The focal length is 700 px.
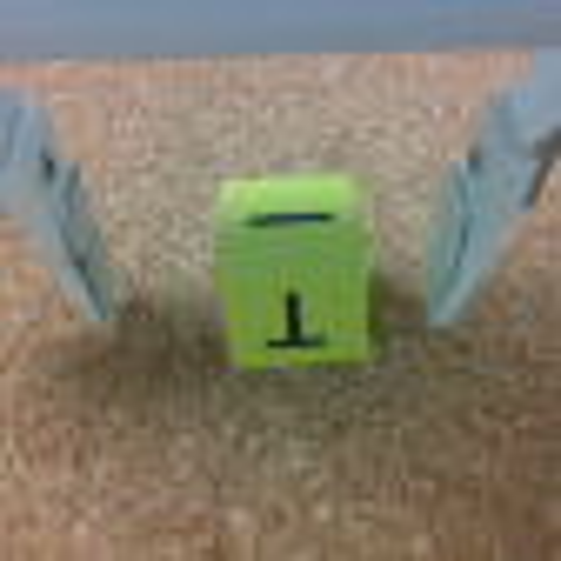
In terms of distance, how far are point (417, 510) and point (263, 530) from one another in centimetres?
3.3

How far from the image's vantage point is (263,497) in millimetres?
155

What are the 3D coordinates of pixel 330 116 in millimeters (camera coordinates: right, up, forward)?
(16, 60, 255)

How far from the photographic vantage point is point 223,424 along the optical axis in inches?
6.65

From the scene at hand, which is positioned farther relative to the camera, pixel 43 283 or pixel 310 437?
pixel 43 283

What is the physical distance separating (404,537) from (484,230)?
0.068 meters

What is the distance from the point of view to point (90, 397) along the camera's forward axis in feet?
0.581

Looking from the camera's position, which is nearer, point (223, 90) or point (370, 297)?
point (370, 297)

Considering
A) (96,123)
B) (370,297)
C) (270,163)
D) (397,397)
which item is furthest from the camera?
(96,123)

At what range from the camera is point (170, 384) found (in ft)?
0.585

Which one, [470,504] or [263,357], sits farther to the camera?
[263,357]

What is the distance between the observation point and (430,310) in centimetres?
18.1

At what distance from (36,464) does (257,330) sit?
60 millimetres

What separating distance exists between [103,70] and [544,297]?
197mm

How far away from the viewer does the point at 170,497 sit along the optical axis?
15.7cm

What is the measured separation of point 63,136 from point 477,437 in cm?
18.2

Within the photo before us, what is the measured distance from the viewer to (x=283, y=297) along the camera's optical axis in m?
0.160

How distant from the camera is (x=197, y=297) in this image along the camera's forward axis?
0.198 m

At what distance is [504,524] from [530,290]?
6.8 centimetres

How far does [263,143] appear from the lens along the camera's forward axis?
24.7 cm

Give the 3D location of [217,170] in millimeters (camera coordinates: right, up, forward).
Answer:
(-24, 38, 238)

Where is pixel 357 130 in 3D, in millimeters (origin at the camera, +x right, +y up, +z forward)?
(25, 53, 248)

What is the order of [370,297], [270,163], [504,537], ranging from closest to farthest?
[504,537] → [370,297] → [270,163]
